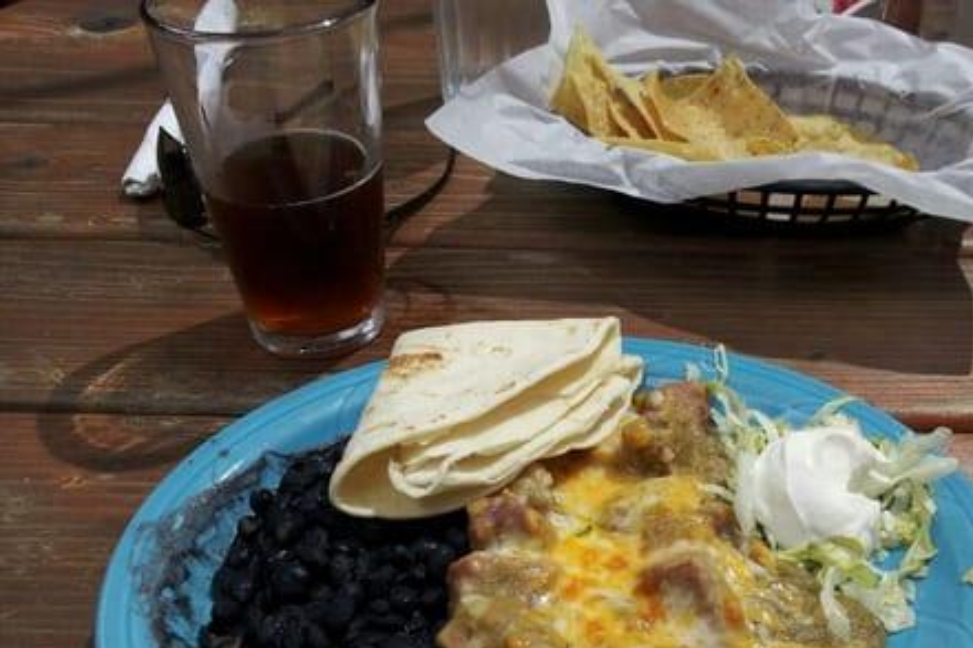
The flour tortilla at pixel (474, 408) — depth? 59.2cm
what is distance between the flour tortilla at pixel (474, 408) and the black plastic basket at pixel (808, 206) 24.7cm
